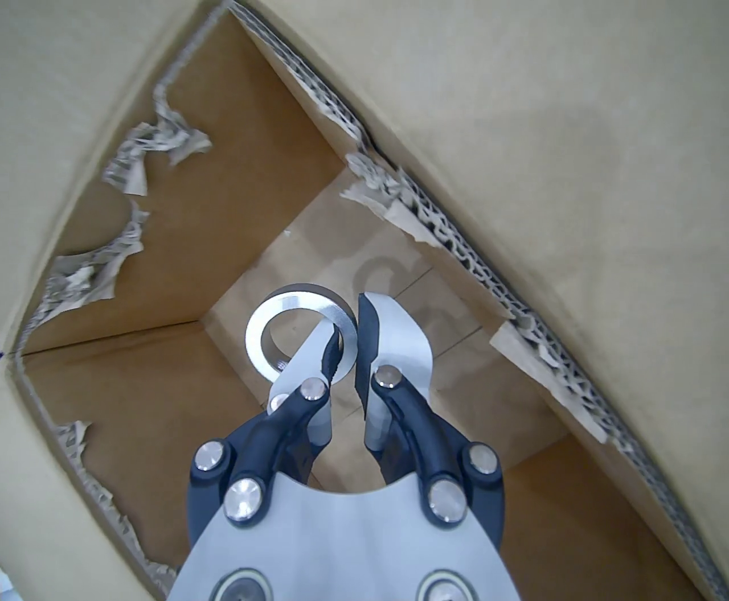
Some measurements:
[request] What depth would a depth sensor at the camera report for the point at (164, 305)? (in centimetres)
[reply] 22.7 cm
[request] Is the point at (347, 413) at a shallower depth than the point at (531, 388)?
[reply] no
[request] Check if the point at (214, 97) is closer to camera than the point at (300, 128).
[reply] yes
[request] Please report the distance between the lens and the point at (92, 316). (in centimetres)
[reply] 17.7 cm
